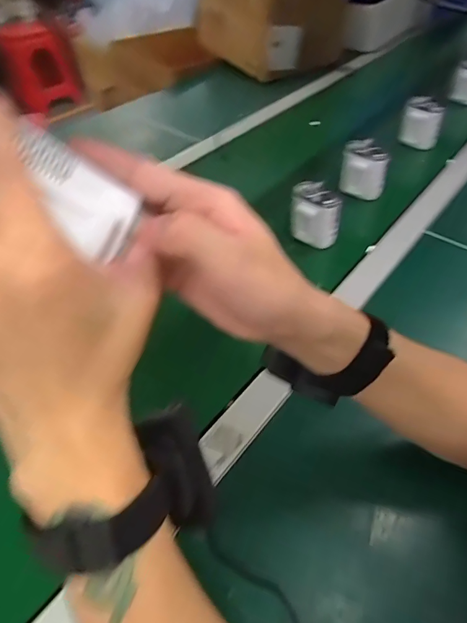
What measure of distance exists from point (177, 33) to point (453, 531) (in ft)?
4.341

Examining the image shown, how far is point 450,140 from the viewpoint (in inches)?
39.61

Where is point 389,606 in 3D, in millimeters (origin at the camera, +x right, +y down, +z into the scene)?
(130, 243, 343)

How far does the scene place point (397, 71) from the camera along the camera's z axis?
1.081 m

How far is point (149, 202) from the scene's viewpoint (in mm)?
221

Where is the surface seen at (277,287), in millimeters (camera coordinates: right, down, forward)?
(24, -13, 218)

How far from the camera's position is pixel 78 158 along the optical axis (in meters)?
0.205

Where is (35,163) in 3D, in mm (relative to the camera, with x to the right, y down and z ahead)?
(-88, -66, 186)

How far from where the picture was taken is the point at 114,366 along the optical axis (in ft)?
0.639

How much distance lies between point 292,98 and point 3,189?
3.211 ft

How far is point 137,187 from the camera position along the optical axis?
0.219 metres

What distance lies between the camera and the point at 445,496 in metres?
0.380

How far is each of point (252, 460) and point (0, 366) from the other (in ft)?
0.975

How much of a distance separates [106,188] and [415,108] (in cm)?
75.1

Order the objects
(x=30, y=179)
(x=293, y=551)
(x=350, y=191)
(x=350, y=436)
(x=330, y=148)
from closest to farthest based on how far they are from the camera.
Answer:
(x=30, y=179)
(x=293, y=551)
(x=350, y=436)
(x=350, y=191)
(x=330, y=148)

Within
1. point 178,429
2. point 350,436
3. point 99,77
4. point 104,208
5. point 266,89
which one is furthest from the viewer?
point 99,77

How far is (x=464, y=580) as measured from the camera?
0.343 m

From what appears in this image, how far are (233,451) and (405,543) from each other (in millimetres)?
175

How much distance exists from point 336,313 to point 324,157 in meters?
0.829

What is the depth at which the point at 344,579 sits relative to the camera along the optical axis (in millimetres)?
360

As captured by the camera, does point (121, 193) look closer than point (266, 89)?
Yes

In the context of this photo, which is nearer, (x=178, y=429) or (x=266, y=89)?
(x=178, y=429)

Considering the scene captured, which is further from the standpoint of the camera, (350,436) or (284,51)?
(284,51)
